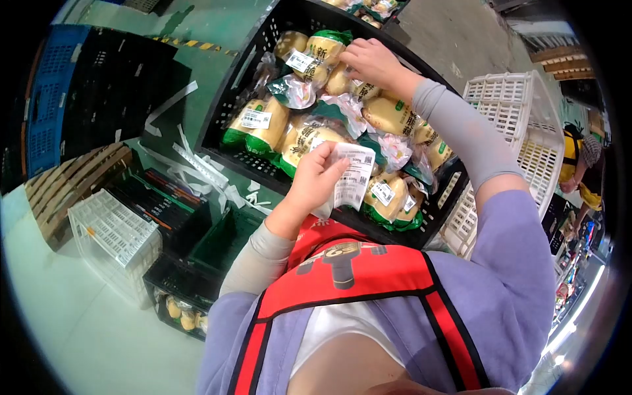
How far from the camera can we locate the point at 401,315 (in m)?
0.167

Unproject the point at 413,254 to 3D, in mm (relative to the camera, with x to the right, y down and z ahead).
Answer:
(140, 80, 236)

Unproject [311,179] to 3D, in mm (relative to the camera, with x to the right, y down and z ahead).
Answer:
(5, -22, 301)

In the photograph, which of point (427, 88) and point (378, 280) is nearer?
point (378, 280)

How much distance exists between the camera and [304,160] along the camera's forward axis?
305 mm

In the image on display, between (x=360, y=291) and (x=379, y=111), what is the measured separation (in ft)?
1.212

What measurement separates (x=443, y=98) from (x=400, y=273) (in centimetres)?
27.2

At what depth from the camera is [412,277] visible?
0.648 feet

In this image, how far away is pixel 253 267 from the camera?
306 millimetres

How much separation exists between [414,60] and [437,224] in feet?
1.323

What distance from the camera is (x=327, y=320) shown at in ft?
0.638

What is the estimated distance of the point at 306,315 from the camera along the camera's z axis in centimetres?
19.5

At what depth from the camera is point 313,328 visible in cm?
18.9

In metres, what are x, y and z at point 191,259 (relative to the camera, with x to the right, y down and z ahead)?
(-0.523, 0.292, 0.772)

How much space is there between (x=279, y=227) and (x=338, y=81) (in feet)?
1.103

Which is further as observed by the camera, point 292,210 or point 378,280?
point 292,210

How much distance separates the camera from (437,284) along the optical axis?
0.580ft

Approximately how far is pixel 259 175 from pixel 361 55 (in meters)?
0.308

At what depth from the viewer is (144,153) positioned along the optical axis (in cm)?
115.6

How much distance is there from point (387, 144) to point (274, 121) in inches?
9.83
